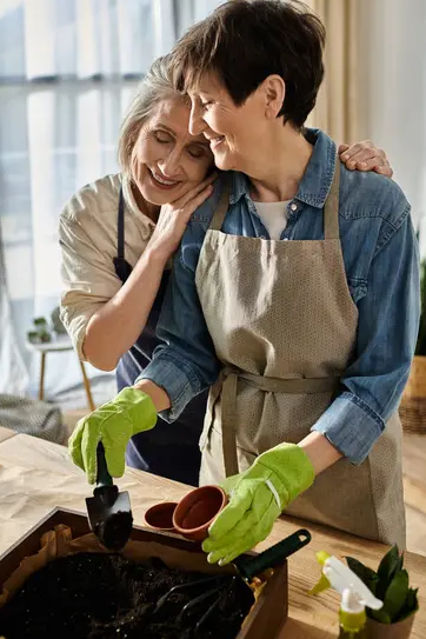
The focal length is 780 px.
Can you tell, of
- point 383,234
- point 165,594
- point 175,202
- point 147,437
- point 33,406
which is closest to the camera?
point 165,594

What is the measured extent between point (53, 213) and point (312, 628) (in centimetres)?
303

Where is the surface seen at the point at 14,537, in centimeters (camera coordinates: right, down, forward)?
(-35, 38, 137)

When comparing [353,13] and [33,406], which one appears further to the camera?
[353,13]

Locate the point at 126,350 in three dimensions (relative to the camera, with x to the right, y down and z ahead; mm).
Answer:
(-188, 67, 1698)

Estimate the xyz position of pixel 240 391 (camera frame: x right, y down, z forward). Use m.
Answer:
(0.05, 0.14, 1.52)

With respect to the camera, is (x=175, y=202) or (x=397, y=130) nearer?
(x=175, y=202)

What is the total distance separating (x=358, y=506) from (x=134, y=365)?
28.7 inches

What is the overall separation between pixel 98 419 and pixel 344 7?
338 centimetres

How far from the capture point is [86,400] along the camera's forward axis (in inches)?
163

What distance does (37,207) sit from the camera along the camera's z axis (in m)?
3.81

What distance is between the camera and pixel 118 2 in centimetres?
375

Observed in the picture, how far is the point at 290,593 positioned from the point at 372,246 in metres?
0.59

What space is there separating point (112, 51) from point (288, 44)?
2.71m

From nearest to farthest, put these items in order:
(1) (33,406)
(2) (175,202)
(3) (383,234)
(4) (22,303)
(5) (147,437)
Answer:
1. (3) (383,234)
2. (2) (175,202)
3. (5) (147,437)
4. (1) (33,406)
5. (4) (22,303)

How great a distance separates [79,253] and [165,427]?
50 centimetres

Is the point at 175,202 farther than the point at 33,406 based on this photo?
No

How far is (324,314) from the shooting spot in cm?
138

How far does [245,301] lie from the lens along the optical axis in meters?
1.43

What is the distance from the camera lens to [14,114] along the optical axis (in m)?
3.63

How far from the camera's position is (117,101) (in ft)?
12.8

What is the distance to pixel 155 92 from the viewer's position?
162cm

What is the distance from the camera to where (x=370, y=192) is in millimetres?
1385
